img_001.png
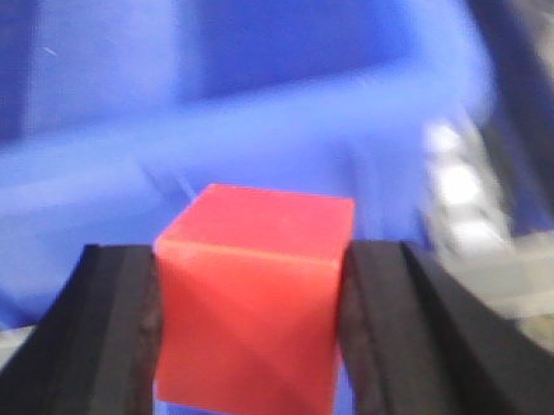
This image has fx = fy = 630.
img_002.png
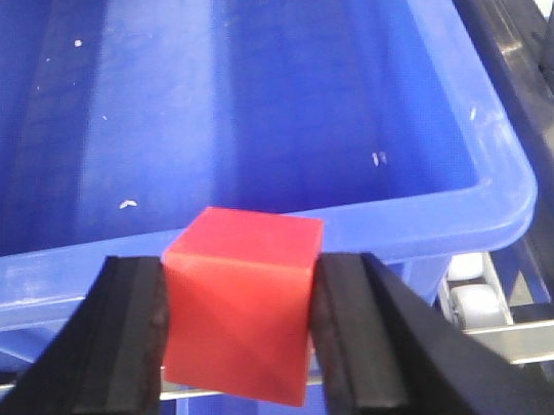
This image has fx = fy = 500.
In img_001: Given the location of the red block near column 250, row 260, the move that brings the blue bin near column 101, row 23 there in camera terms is 0.12m to the right, 0.10m down and 0.39m back.
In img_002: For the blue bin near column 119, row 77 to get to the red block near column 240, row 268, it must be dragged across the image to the right.
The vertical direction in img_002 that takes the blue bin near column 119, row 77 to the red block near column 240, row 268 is down.
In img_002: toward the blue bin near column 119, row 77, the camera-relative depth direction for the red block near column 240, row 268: farther
